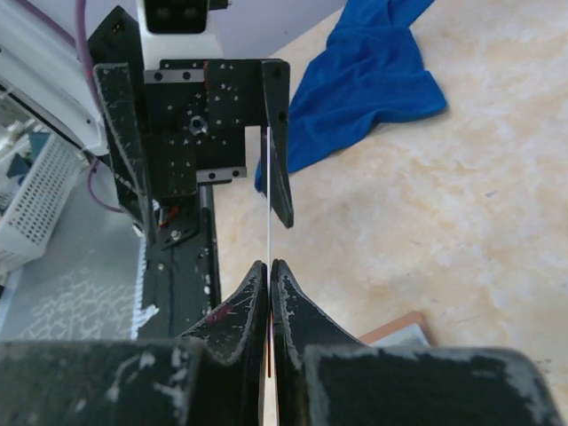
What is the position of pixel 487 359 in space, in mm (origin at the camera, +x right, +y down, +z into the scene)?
(18, 13, 33)

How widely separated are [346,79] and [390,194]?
0.717ft

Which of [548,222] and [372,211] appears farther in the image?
[372,211]

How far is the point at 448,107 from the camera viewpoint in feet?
1.446

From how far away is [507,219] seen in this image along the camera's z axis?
1.104 ft

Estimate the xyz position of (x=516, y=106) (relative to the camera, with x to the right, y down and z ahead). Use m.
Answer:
(0.240, -0.111, 0.395)

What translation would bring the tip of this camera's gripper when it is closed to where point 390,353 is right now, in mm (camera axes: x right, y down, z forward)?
(14, -9, -115)

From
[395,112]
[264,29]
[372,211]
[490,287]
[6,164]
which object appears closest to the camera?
[490,287]

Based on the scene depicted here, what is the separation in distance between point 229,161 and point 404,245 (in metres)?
0.188

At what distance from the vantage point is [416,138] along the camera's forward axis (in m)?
0.440

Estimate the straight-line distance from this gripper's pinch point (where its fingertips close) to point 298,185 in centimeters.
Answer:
35.7

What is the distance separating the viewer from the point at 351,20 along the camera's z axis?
2.093 ft

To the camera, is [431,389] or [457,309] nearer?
[431,389]

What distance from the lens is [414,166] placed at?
420 mm

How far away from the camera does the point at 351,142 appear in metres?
0.489

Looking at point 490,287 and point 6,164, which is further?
point 6,164

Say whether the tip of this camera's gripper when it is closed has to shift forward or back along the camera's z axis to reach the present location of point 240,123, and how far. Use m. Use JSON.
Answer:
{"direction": "forward", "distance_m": 0.146}

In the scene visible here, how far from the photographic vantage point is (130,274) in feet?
1.884

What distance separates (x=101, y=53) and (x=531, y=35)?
456mm

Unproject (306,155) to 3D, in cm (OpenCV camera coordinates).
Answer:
(3.0, -7.7, 51.6)

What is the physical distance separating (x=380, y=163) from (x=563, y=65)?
0.207m

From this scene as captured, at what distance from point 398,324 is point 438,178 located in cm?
16.0

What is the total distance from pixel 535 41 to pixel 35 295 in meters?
0.859

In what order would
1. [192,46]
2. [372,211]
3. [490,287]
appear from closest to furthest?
1. [192,46]
2. [490,287]
3. [372,211]

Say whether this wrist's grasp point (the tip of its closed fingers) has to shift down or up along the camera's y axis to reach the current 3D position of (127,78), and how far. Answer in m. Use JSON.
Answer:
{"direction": "up", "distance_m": 0.109}

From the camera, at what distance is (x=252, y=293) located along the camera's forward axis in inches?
4.20

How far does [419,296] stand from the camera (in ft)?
1.114
